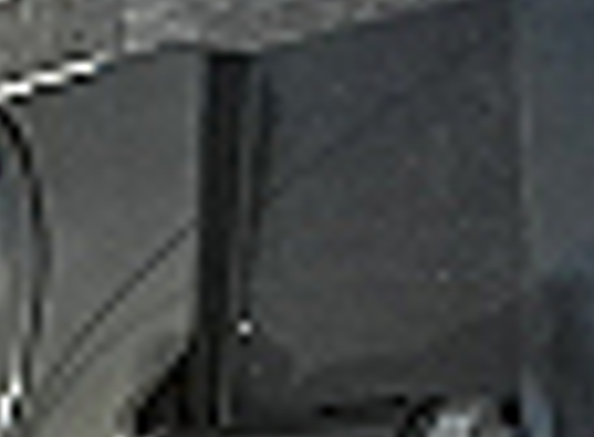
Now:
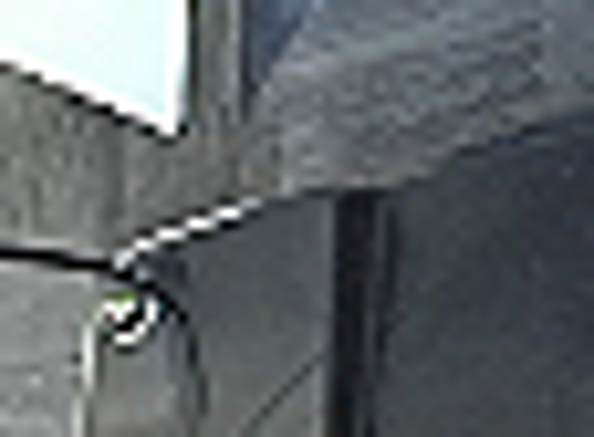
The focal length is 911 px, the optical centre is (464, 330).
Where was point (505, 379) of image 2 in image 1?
[400, 256]
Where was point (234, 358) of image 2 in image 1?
[82, 232]
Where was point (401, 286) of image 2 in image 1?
[278, 156]
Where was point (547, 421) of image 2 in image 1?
[448, 299]
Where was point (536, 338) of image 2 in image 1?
[435, 210]
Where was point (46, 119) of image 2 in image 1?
out of view
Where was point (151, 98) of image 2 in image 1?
out of view
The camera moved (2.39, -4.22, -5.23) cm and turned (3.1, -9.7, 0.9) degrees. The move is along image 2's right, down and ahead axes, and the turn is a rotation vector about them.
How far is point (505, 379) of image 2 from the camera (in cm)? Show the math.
Match in image 1: (400, 256)
Lens distortion: small
With the camera's turn undone = (400, 256) rotated by (-3.1, 9.7, -0.9) degrees = (554, 305)
Disparity in y = 305 - 379 = -74 px
Pixels from centre = 305 - 330 = -25 px
Depth = (focal length * move down - pixels from centre * move ahead) / disparity = (911 * (-4.22) - (-25) * (-5.23)) / (-74) = (-3844.42 - 130.75) / (-74) = -3975.17 / (-74) = 53.7 cm
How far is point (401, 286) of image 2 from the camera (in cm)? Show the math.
Match in image 1: (278, 156)
Lens distortion: small
With the camera's turn undone = (278, 156) rotated by (-3.1, 9.7, -0.9) degrees = (433, 211)
Disparity in y = 211 - 286 = -75 px
Pixels from centre = 211 - 330 = -119 px
Depth = (focal length * move down - pixels from centre * move ahead) / disparity = (911 * (-4.22) - (-119) * (-5.23)) / (-75) = (-3844.42 - 622.37) / (-75) = -4466.79 / (-75) = 59.6 cm
